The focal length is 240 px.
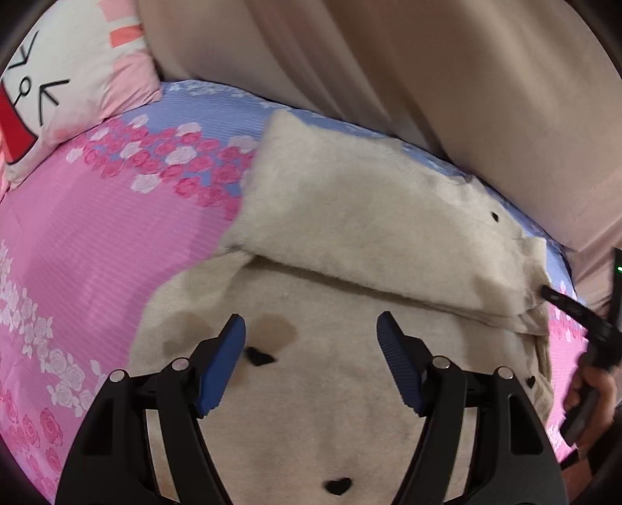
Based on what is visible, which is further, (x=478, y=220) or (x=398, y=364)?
(x=478, y=220)

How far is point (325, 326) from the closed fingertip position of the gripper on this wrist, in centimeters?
4.5

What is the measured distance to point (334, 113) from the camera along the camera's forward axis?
13.33 inches

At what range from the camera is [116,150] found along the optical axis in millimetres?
230

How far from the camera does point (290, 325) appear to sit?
6.41 inches

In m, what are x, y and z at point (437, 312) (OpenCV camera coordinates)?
(0.121, 0.056, 0.199)

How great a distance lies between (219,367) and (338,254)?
0.125 m

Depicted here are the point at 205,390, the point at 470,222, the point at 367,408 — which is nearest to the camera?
the point at 205,390

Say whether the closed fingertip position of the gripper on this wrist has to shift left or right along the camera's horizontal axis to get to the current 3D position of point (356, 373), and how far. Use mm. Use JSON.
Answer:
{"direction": "right", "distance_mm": 35}

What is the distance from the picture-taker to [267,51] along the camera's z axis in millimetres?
260

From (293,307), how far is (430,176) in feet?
0.860

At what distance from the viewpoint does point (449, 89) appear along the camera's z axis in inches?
8.03

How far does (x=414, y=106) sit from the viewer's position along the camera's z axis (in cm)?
26.7

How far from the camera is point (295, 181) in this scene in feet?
0.659

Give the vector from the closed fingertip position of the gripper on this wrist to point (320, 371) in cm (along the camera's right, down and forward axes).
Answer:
(0.8, 4.8, 2.1)

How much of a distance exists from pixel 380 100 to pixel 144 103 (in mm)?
401

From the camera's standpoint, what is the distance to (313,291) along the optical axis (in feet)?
0.597

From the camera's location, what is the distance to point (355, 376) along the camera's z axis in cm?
15.6

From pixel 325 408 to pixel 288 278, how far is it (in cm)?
10.1

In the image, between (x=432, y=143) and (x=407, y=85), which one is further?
(x=432, y=143)

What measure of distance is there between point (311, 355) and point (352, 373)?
0.112ft

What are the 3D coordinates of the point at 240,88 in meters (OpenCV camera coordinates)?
(-0.122, -0.287, 0.334)

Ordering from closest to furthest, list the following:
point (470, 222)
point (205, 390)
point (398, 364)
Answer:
point (205, 390) → point (398, 364) → point (470, 222)

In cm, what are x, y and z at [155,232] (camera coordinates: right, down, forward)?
(-14.5, -1.9, 19.2)

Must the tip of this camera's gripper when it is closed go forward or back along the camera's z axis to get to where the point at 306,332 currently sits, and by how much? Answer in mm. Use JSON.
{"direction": "forward", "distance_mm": 33}

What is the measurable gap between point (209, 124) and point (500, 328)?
1.525 ft

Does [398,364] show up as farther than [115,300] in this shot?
No
